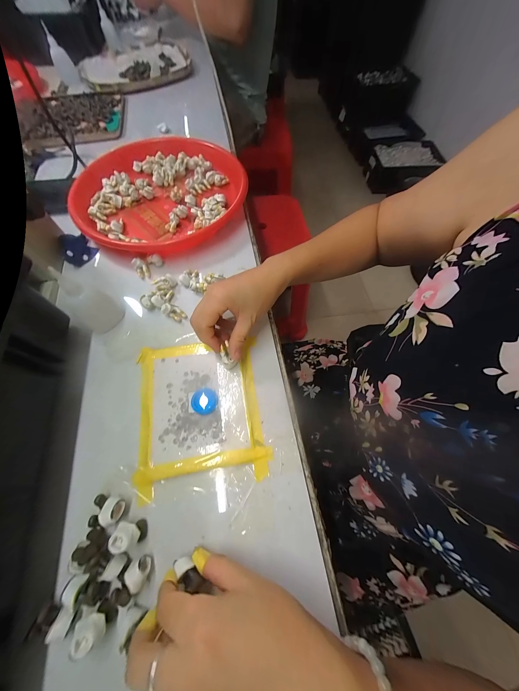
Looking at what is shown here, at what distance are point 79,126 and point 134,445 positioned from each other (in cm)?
75.6

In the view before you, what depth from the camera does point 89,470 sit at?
9.23 inches

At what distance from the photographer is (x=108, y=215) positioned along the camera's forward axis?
40.2 cm

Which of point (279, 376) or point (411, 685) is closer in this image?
point (411, 685)

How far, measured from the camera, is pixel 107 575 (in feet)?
0.640

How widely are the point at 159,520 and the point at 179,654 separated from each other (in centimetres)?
9.7

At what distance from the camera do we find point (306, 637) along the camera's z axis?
141 millimetres

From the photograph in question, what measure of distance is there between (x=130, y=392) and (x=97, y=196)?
0.370 metres

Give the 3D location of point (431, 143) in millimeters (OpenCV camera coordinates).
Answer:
(1307, -1534, 1735)

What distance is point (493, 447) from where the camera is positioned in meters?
0.160

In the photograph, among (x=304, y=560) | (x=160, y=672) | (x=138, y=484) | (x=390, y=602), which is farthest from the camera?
(x=390, y=602)

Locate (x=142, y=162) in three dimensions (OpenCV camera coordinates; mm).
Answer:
(-228, -359, 448)

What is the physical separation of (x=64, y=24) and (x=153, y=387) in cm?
117.0

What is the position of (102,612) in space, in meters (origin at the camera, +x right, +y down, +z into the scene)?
(-0.127, 0.217, 0.186)

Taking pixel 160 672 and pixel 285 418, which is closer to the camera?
pixel 160 672

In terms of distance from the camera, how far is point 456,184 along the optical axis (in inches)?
7.80

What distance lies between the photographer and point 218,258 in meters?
0.369

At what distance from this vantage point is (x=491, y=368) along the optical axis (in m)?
0.161

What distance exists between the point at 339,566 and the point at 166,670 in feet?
0.940

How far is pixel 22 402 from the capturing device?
0.923 ft

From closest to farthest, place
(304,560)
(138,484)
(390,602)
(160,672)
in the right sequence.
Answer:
(160,672), (304,560), (138,484), (390,602)

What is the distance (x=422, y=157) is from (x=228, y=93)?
63.80 inches

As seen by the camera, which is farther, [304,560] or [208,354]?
[208,354]
